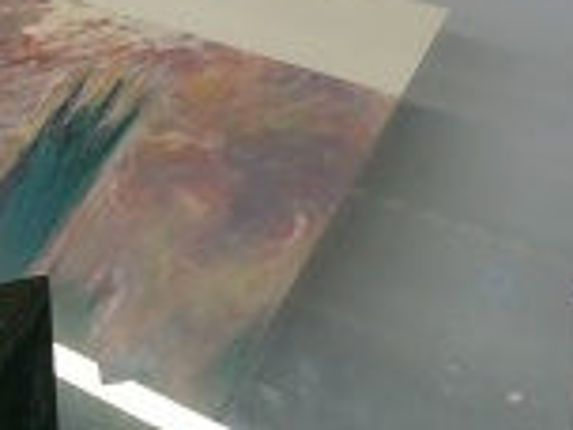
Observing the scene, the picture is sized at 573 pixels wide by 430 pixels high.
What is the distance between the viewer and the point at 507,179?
0.163m

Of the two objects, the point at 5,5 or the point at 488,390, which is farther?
the point at 5,5

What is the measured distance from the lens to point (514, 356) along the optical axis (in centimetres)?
14.8

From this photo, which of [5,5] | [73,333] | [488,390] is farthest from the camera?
[5,5]

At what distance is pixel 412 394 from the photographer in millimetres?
149

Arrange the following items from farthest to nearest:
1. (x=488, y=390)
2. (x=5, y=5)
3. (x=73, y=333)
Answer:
(x=5, y=5) > (x=488, y=390) > (x=73, y=333)

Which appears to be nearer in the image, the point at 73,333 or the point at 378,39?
the point at 73,333

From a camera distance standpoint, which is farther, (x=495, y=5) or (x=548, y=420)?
(x=495, y=5)

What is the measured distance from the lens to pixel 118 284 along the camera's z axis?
0.417 ft

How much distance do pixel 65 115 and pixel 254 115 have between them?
35mm

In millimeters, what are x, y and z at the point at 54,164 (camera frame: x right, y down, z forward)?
(-41, -9, 143)

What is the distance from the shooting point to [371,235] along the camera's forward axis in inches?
6.43

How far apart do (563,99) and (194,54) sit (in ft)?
0.241

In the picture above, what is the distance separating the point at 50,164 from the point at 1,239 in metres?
0.016

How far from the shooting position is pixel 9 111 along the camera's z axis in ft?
0.500

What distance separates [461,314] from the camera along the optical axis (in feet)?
0.503

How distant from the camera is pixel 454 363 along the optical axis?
15.0 cm

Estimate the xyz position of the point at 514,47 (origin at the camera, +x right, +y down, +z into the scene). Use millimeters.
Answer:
(47, -34, 174)

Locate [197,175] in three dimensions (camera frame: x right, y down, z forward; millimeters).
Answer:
(-15, -6, 137)

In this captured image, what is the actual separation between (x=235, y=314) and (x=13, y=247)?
1.60 inches

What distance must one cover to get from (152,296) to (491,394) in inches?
2.52

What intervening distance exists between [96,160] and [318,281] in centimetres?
4.9

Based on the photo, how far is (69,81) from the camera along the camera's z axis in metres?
0.154
